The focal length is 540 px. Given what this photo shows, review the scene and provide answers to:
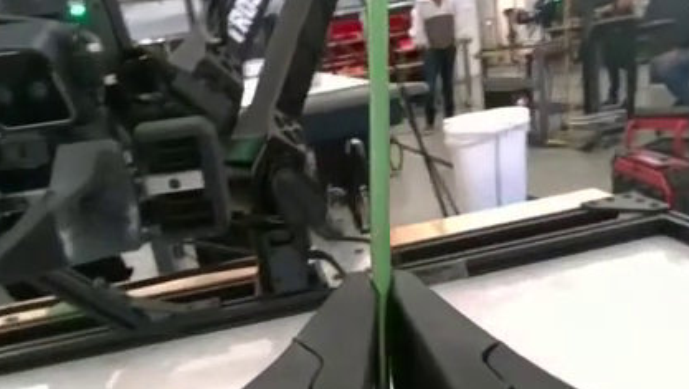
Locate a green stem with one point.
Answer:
(377, 103)

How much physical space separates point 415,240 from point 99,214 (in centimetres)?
38.1

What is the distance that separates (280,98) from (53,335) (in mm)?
308

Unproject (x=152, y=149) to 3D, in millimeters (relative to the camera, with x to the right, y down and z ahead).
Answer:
(-98, -23, 271)

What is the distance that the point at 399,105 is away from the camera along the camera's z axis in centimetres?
96.2

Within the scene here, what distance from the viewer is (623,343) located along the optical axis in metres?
0.369

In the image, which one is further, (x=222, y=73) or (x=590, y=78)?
(x=590, y=78)

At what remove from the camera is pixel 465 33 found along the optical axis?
4343mm

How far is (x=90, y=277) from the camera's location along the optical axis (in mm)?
465

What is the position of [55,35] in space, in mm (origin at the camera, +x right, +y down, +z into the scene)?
(-147, -80, 266)

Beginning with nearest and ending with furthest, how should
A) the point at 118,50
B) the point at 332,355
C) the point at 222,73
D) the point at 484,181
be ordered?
the point at 332,355, the point at 118,50, the point at 222,73, the point at 484,181

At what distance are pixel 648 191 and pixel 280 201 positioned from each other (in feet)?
8.286

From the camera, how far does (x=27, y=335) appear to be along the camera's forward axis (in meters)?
0.493

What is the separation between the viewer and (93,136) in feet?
0.927

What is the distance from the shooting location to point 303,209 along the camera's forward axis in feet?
1.511

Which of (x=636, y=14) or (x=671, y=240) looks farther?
(x=636, y=14)

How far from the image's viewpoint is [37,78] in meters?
0.260

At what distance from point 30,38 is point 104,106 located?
0.162 ft
